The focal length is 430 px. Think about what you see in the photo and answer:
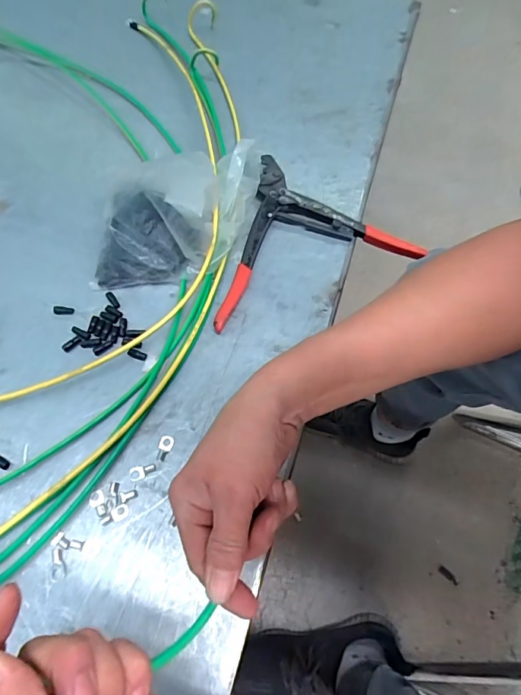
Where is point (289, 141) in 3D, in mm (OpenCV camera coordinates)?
(43, -302, 639)

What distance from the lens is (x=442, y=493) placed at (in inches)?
32.97

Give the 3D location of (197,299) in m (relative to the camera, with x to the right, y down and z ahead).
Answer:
(-0.071, -0.054, 0.493)

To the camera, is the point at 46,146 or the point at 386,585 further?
the point at 386,585

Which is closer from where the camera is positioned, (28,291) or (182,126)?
(28,291)

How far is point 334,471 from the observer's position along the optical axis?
0.824 m

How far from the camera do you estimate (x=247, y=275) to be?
20.14 inches

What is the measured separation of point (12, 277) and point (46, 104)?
1.057 ft

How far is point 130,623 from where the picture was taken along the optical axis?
1.206 feet

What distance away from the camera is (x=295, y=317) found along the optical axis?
0.502m

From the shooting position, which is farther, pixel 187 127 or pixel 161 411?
pixel 187 127

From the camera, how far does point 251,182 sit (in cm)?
54.1

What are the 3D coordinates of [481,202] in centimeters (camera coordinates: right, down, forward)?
(58.4, -38.3, 114.9)

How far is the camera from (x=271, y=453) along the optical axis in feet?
0.939

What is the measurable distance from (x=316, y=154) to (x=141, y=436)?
0.455m

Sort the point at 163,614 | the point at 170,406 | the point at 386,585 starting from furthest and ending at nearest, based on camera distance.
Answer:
the point at 386,585
the point at 170,406
the point at 163,614

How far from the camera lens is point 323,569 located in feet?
2.553

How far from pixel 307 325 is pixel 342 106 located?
39.3 cm

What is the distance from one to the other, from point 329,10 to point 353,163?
392mm

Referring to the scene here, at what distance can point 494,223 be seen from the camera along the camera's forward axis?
117.0 cm

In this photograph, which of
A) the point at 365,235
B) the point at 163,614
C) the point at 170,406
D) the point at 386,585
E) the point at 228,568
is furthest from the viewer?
the point at 386,585

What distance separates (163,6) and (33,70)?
253 millimetres

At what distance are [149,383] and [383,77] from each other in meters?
0.632
